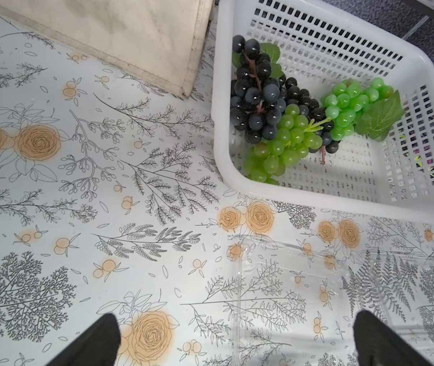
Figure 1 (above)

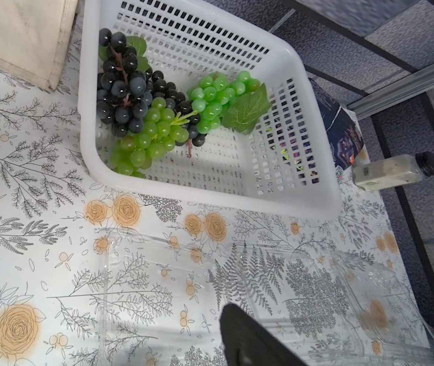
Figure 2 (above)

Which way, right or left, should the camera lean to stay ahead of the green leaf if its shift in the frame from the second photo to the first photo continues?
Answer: Right.
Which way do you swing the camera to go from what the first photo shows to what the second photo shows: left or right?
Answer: Right.
